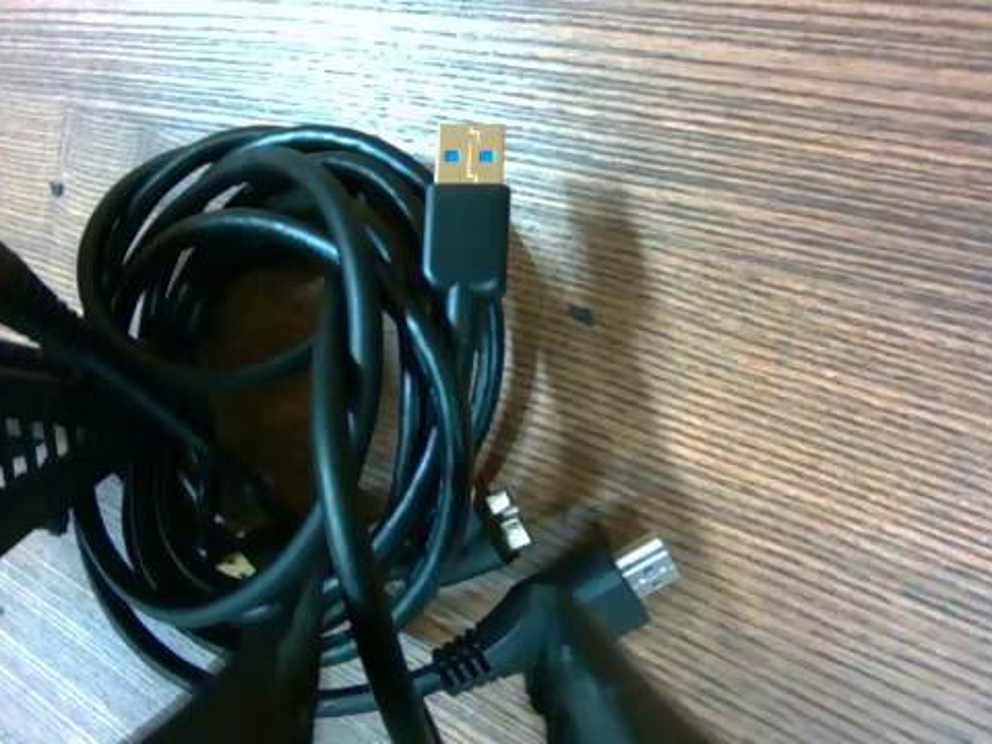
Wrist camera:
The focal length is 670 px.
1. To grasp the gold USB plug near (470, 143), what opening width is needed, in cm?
1
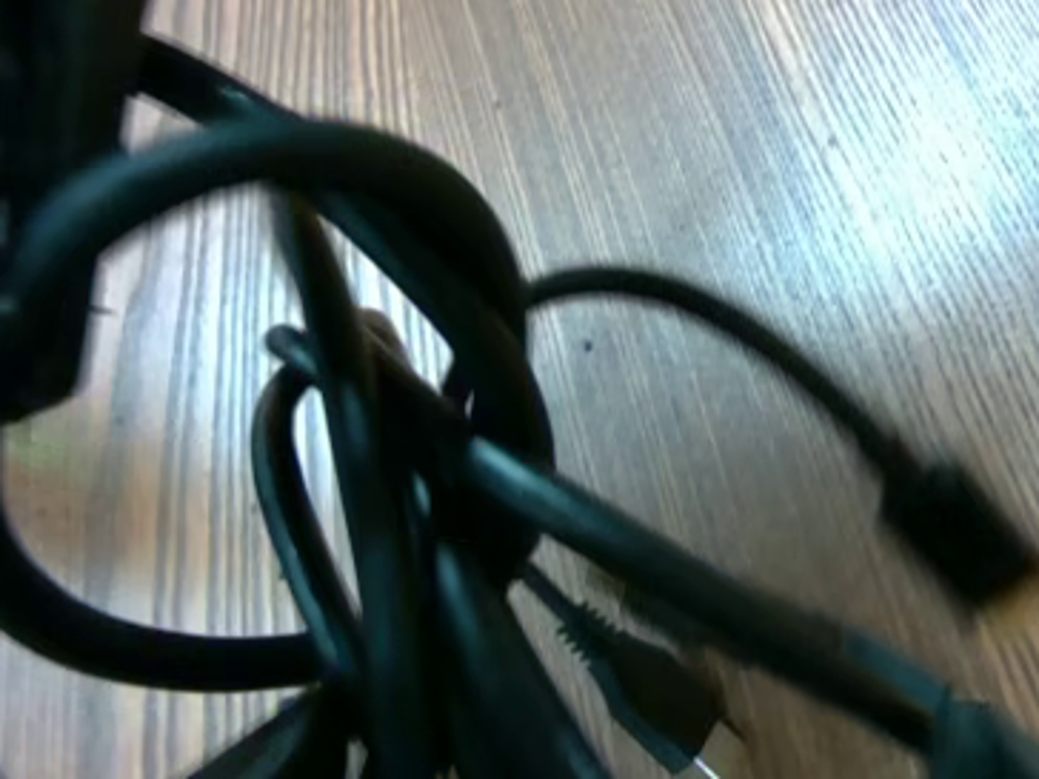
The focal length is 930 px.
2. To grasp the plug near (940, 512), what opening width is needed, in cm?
2
